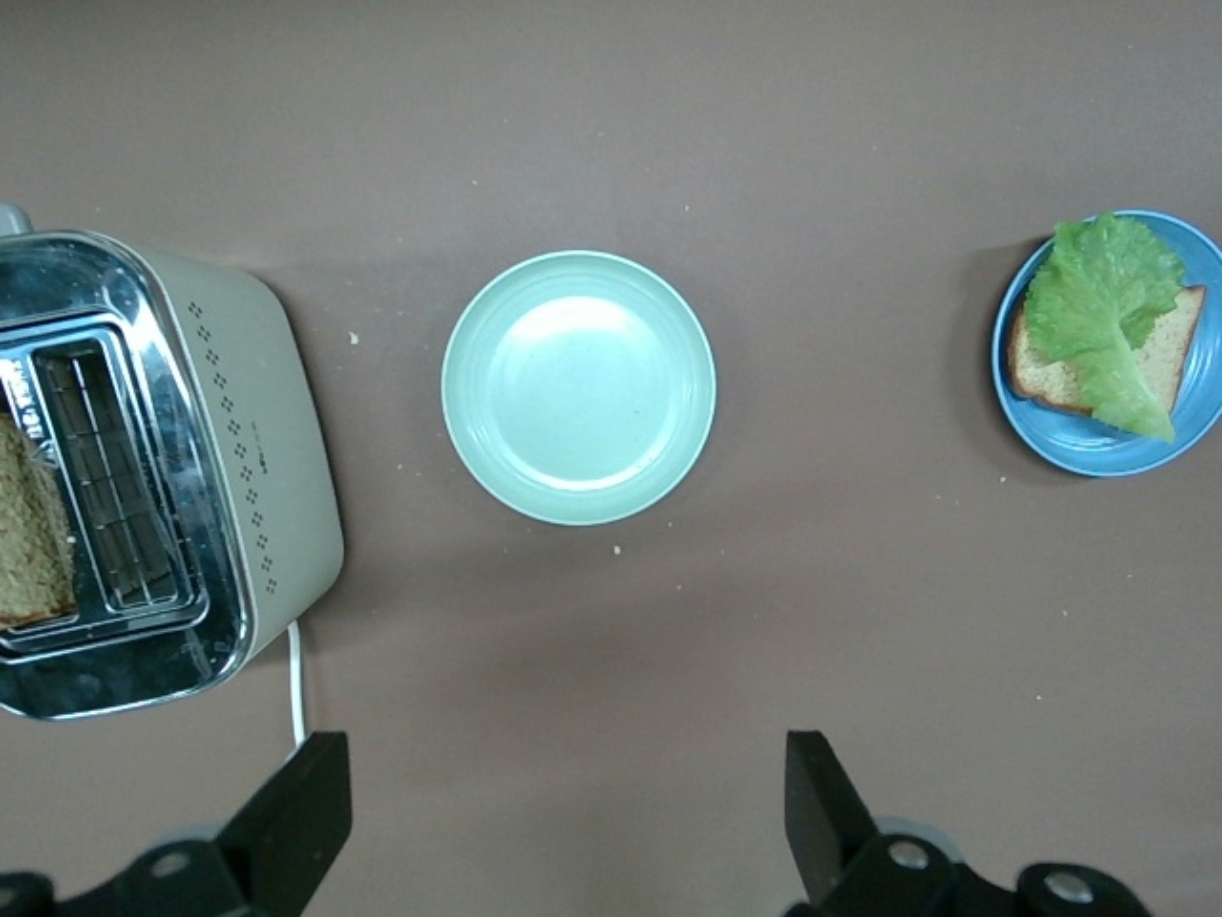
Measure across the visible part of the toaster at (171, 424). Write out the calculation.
Physical span ~ 24.1 cm
Edges: (171, 255), (171, 700)
Span in the image = 700 - 255 = 445 px
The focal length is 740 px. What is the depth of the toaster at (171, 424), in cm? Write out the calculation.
Distance = focal length * physical span / span in the image = 740 * 24.1 / 445 = 40.1 cm
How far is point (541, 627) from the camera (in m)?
0.586
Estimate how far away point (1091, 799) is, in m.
0.631
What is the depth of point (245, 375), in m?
0.437
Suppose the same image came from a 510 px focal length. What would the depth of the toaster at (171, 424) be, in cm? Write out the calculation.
Distance = focal length * physical span / span in the image = 510 * 24.1 / 445 = 27.6 cm
